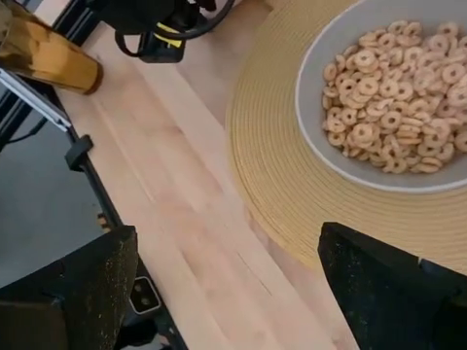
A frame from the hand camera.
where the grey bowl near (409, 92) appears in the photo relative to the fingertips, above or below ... Above.
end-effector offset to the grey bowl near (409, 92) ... Right: 157mm, up: 30mm, forward: 168mm.
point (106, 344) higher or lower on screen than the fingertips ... Lower.
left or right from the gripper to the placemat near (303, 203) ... Right.
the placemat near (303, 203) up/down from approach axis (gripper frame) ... Down: 88mm.
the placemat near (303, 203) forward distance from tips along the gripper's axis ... 207mm.
